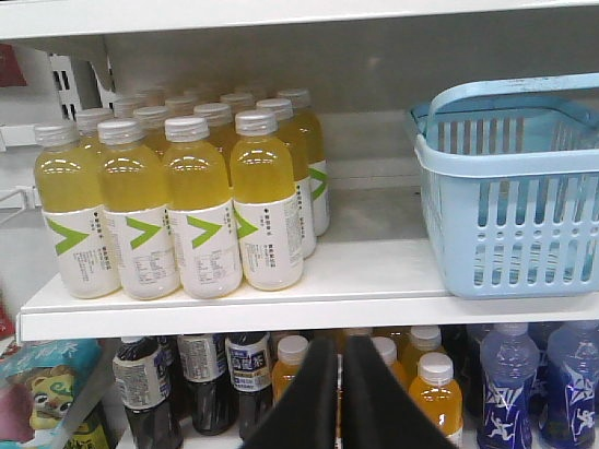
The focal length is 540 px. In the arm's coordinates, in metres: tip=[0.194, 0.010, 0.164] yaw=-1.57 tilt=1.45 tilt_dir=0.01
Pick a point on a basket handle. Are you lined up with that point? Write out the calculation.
Basket handle: at (588, 81)
Spot straight below the gripper: below the picture
Offset right in the picture ~ 0.210 m
Offset up in the picture ~ 0.360 m
Picture right, in the arm's axes = (cos(yaw), sin(yaw)) = (cos(-1.57), sin(-1.57)) = (0.001, -1.000)
Picture up, in the arm's axes = (-sin(yaw), cos(yaw)) = (1.000, 0.001)
Move = offset right * picture right + offset up * picture up = 0.210 * (0.001, -1.000) + 0.360 * (1.000, 0.001) = (0.360, -0.210) m
Target = tip + move = (0.194, 0.010) + (0.360, -0.210) = (0.554, -0.200) m
Distance to move = sqrt(0.360**2 + (-0.210)**2) = 0.417 m
Lined up (within 0.02 m)? 0.417 >= 0.02, so no
